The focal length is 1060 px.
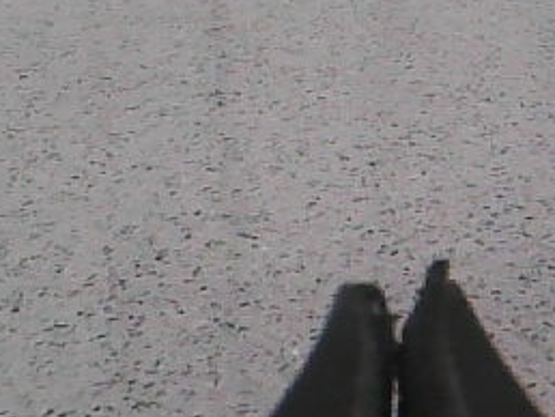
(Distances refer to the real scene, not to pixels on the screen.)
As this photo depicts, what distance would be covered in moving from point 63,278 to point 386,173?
3.81 inches

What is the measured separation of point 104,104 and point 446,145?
0.411ft

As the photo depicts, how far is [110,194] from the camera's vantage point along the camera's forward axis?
0.327m

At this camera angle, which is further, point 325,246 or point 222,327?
point 325,246

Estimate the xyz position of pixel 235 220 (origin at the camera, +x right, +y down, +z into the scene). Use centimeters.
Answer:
(-1.2, 0.3, 30.7)

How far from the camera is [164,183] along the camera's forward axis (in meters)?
0.329

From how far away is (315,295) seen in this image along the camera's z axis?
0.895ft

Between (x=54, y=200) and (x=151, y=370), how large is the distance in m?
0.089

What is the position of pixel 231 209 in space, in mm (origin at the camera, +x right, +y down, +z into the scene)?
(-13, 0, 312)

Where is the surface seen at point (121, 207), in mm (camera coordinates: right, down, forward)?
(-45, -1, 319)

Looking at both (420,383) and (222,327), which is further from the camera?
(222,327)

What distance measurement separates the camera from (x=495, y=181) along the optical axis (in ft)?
1.022

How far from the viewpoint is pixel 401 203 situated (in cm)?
30.6

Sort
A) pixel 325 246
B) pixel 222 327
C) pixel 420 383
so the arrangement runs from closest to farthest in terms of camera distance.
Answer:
pixel 420 383
pixel 222 327
pixel 325 246

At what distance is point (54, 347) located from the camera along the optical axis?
0.876ft

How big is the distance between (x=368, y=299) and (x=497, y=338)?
0.496 feet

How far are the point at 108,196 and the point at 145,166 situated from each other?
0.73 inches

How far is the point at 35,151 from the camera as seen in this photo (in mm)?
354

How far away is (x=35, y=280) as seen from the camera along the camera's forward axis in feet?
0.957

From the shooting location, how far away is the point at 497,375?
94 millimetres

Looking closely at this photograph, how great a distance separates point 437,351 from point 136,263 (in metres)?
0.203

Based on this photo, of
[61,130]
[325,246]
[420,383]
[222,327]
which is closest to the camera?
[420,383]

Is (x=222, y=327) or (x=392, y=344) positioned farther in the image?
(x=222, y=327)
